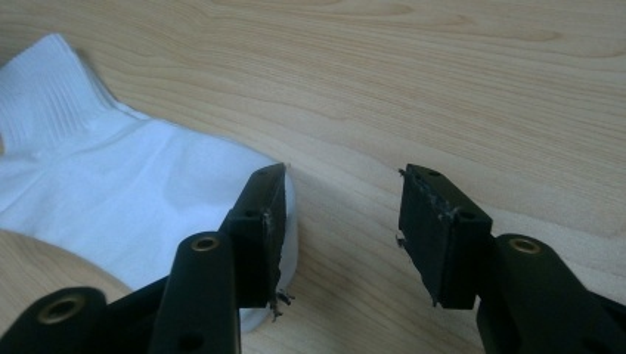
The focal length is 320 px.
Q: what is distance of point <77, 139> to the camera
In mm, please. Tell me briefly.
A: Roughly 206 mm from the viewpoint.
Q: From this vantage point, how far off is point <273, 162> (mm)? Tell me briefly.
A: The depth is 172 mm.
Q: In three-dimensional space, how far apart are point <43, 139> and point <273, 162> (mm)? Tell me briefly.
A: approx 165 mm
Q: what depth is point <163, 189> at
In mm, please. Tell me briefly.
A: About 176 mm.
Q: i need the depth for point <213, 300>
In mm, please. Tell me briefly.
A: The depth is 56 mm.
